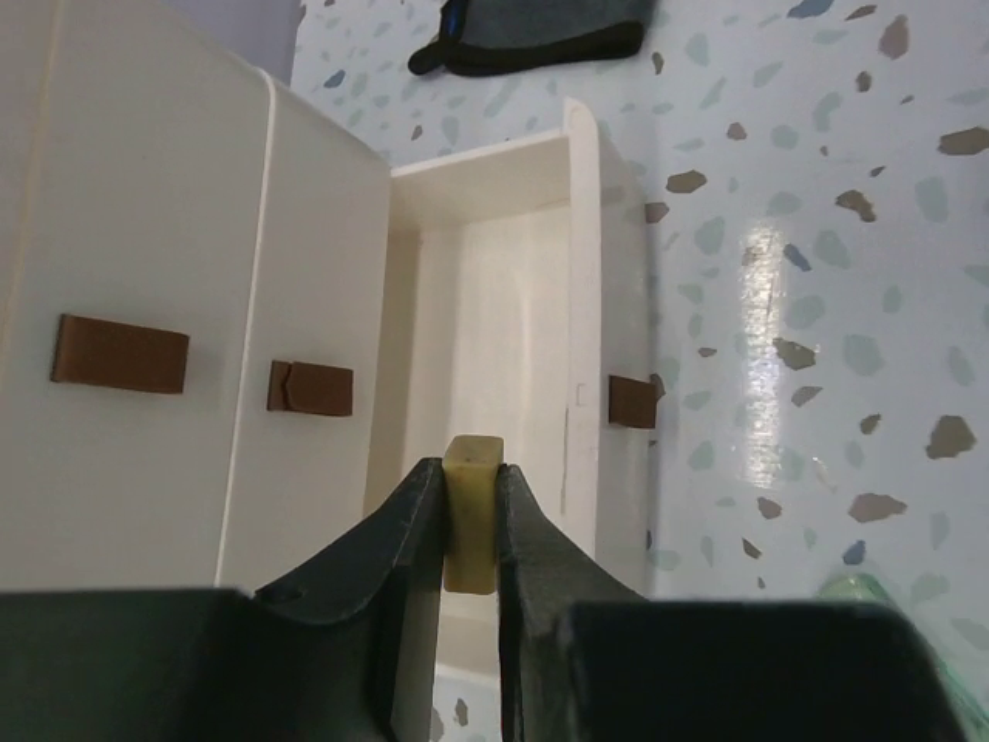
How wide do my fingers need to spread to hold the brown handle @ (98, 351)? Answer in centimeters.

2cm

Which is at a greater distance from the camera, the brown handle @ (98, 351) or the yellowish block?
A) the brown handle
B) the yellowish block

A

